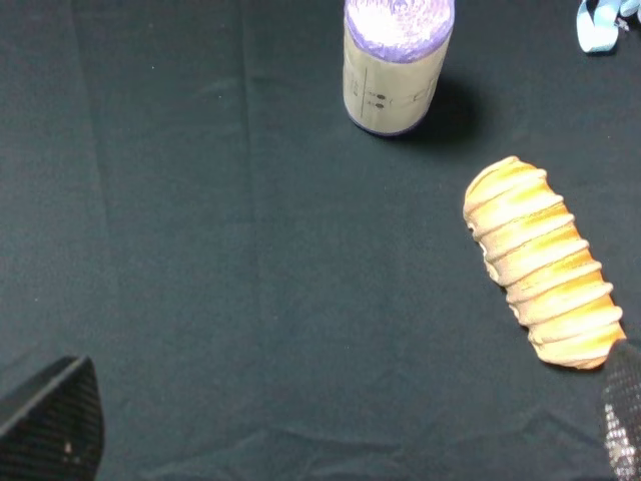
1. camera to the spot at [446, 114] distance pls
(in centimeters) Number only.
45.6
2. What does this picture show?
A ridged, bread-like item and a roll with a purple top sit on a dark cloth, with a light blue strap at the top right and dark gripper fingers at the lower edges.
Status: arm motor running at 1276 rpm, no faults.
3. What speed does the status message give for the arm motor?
1276 rpm
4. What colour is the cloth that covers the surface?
The cloth is a very dark grey, close to black.
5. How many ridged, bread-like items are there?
Just one.
